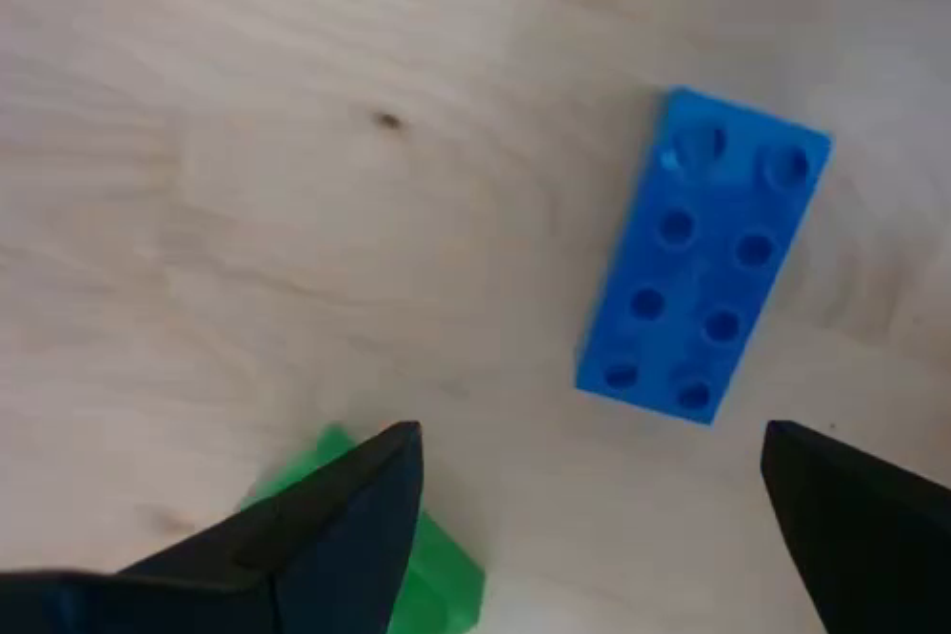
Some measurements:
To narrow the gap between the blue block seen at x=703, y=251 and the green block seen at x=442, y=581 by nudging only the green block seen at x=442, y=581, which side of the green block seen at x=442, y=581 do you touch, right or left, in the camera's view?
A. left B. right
A
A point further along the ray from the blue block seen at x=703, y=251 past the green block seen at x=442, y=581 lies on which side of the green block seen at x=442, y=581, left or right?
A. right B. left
B
